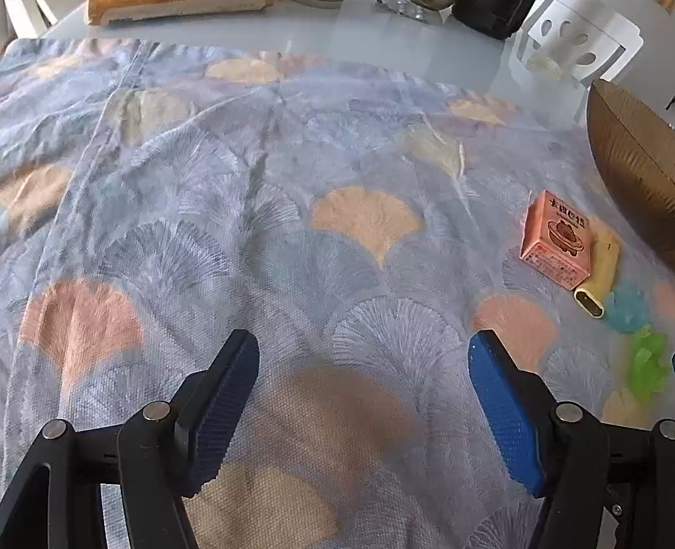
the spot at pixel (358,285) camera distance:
16.1 centimetres.
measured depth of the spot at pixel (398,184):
20.5 centimetres.
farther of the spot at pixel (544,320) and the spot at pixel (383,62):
The spot at pixel (383,62).
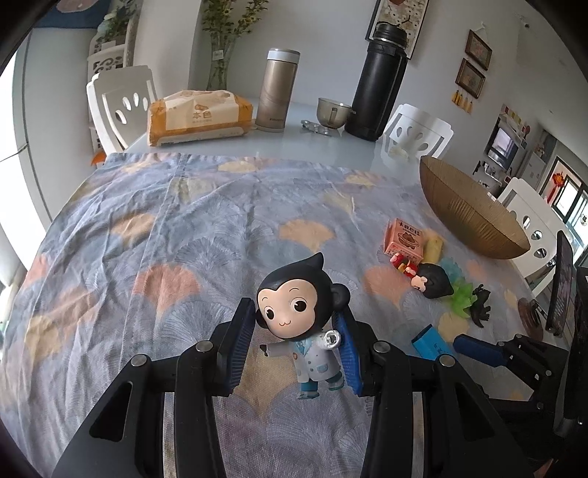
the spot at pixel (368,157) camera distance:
46.3 centimetres.
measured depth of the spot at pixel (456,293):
18.5 centimetres.
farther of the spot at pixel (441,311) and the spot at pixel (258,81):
The spot at pixel (258,81).
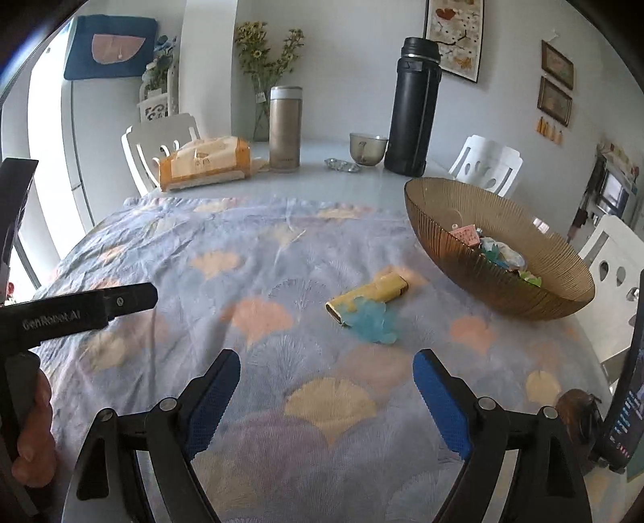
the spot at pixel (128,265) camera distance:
22.3 centimetres.
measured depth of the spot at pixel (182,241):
26.4 centimetres.
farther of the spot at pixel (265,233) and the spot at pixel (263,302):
The spot at pixel (265,233).
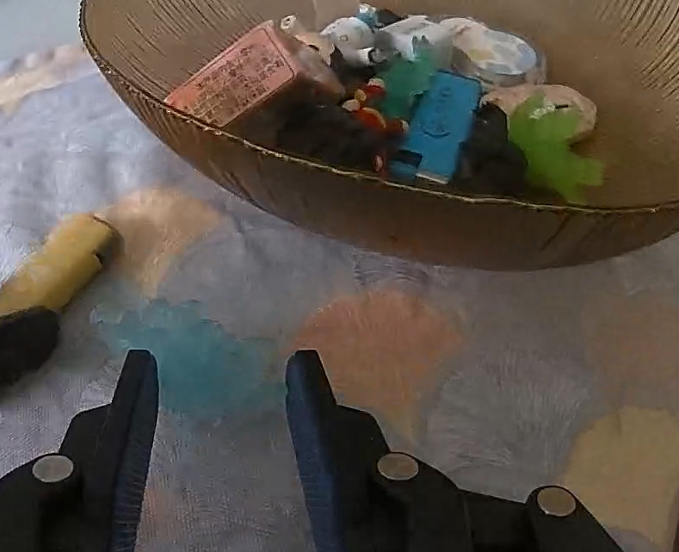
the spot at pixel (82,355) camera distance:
14.7 centimetres.
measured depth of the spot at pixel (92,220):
16.6 centimetres.
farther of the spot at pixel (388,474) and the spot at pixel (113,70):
The spot at pixel (113,70).
